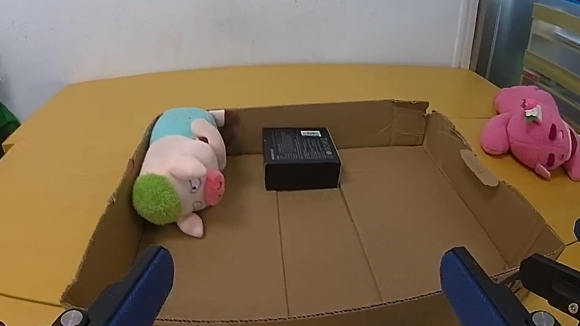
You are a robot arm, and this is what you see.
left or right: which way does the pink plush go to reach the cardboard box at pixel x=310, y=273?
left
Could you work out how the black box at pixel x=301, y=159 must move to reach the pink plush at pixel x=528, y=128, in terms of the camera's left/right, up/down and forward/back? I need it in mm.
390 mm to the right / 51 mm up / 53 mm forward
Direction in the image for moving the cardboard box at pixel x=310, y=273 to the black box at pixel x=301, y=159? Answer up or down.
up
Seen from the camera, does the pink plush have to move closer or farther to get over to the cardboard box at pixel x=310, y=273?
closer
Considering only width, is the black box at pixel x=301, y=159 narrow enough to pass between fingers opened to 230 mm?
yes
